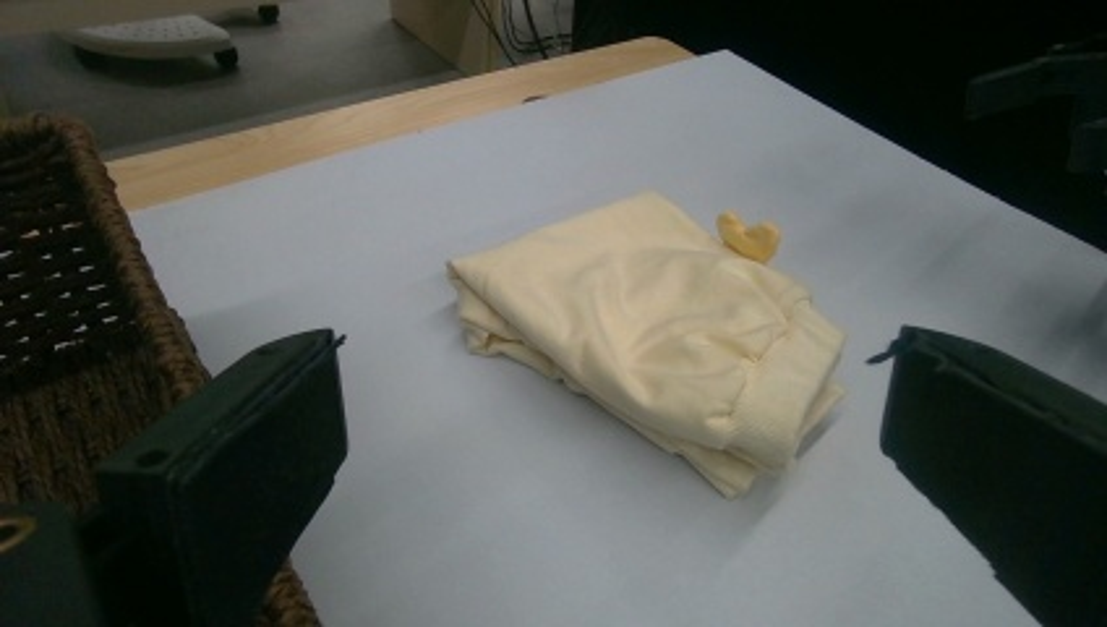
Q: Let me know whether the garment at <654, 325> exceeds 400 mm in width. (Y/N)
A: N.
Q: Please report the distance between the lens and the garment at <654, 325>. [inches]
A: 11.9
